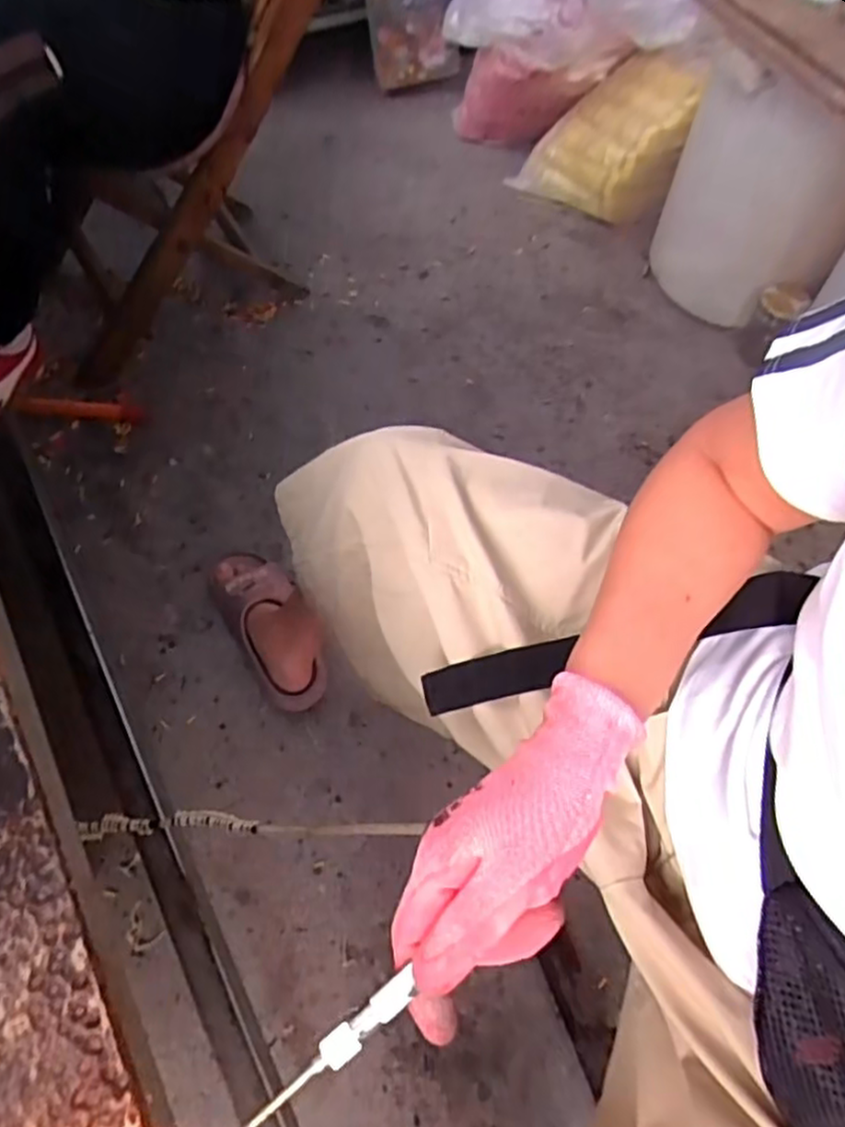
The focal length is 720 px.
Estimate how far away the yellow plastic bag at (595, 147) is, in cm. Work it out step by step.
Endpoints: (668, 49), (604, 223)
True span ≈ 34.8 cm
Span in the image = √((668 - 604)² + (223 - 49)²) = 185 px
Distance = focal length × true span / span in the image = 720 × 34.8 / 185 = 135.4 cm
